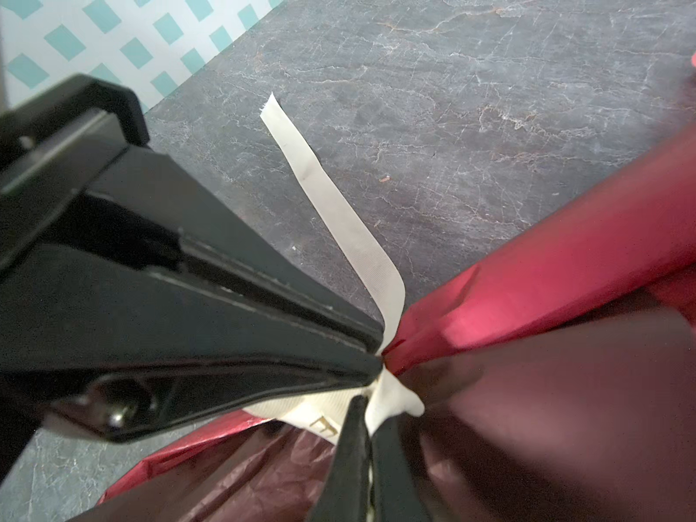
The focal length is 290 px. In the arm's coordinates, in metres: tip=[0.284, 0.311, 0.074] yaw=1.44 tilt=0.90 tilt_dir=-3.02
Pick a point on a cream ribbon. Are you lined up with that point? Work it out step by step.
Cream ribbon: pixel (335, 199)
Going straight down, the gripper lands at: (404, 403)
Error right in the picture ≈ -0.042 m
Error up in the picture ≈ 0.120 m
Picture right, in the arm's axes = (cos(yaw), sin(yaw)) = (cos(1.44), sin(1.44)) = (0.130, 0.991)
Picture up, in the arm's axes = (-sin(yaw), cos(yaw)) = (-0.991, 0.130)
Move = error right × picture right + error up × picture up = -0.042 × (0.130, 0.991) + 0.120 × (-0.991, 0.130) = (-0.124, -0.026) m
New position = tip + move = (0.284, 0.311) + (-0.124, -0.026) = (0.160, 0.285) m
Distance to move = √((-0.124)² + (-0.026)²) = 0.127 m
Lined up (within 0.02 m)? 0.127 ≥ 0.02, so no
